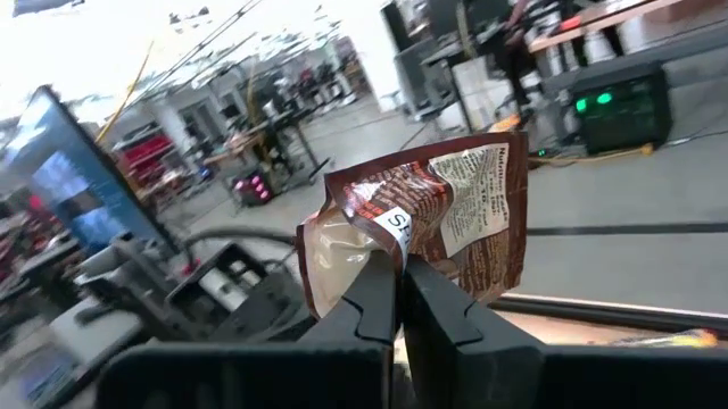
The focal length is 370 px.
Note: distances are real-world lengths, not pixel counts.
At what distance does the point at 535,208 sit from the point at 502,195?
258.0cm

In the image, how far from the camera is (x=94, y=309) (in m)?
1.141

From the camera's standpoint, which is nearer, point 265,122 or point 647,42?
point 647,42

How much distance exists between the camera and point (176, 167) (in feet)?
16.260

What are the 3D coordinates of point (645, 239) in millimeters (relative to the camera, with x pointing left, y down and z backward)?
(-1399, 165, -1826)

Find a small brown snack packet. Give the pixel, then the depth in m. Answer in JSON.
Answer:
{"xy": [427, 227], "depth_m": 0.116}

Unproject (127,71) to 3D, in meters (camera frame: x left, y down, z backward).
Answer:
(2.758, -1.577, -4.277)

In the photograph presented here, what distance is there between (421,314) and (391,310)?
10 mm

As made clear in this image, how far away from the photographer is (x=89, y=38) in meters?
3.958

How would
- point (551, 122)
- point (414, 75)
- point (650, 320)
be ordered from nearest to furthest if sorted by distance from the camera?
1. point (650, 320)
2. point (551, 122)
3. point (414, 75)

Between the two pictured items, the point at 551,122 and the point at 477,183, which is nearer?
the point at 477,183

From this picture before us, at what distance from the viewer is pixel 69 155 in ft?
2.708

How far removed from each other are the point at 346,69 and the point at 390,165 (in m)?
5.582

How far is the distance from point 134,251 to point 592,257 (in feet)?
6.695

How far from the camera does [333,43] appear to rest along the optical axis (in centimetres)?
521.7

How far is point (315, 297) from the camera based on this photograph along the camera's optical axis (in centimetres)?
12.0

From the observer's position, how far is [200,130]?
4948 millimetres

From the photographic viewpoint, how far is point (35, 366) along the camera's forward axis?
3.586 feet
